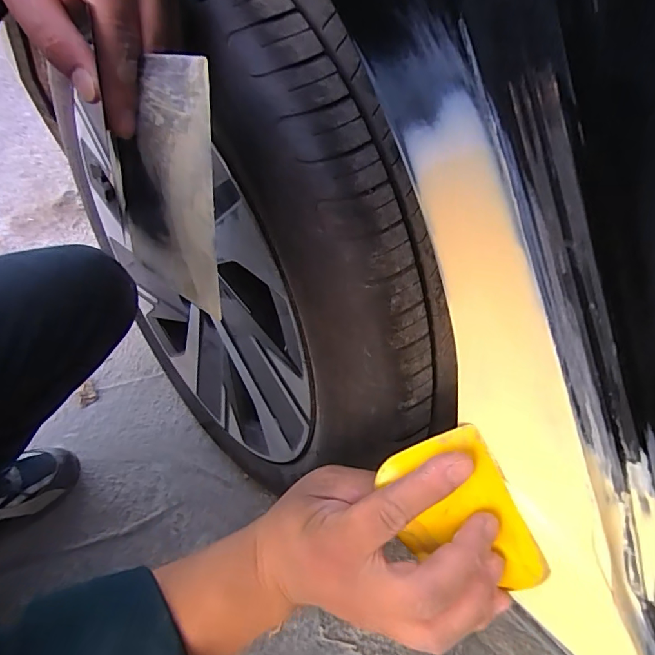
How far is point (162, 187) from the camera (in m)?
0.27
